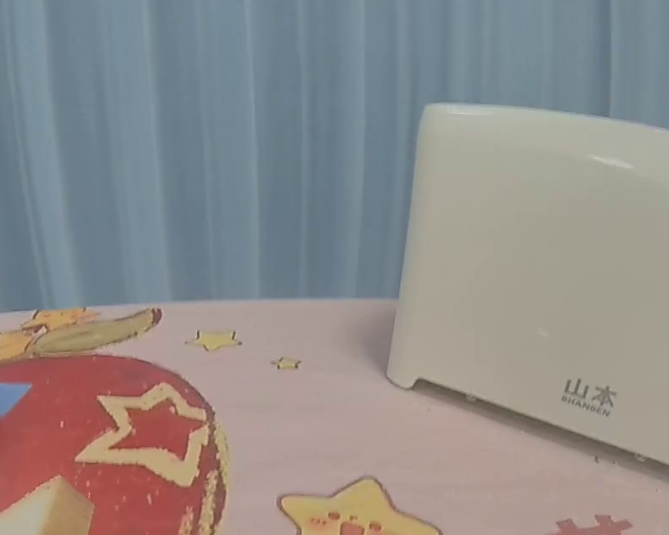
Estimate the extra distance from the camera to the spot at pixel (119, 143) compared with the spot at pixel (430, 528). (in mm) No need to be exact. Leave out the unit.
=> 649
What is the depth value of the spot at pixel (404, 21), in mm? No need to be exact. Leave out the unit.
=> 870
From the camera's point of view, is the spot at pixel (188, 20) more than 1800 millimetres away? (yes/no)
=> no
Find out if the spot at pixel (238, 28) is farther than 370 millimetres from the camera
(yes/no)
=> yes
